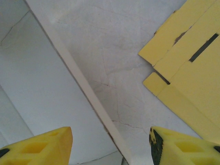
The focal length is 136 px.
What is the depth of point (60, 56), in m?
0.213
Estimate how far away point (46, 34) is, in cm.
21.6
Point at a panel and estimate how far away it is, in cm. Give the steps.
Location: (41, 85)
Edge pixels: (21, 115), (74, 80)
Apparent span = sqrt((74 - 21)^2 + (115 - 80)^2) = 64 px
Physical span: about 10.1 cm
Depth = focal length * physical span / apparent span = 136 * 10.1 / 64 = 21.5 cm
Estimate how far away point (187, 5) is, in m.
0.193
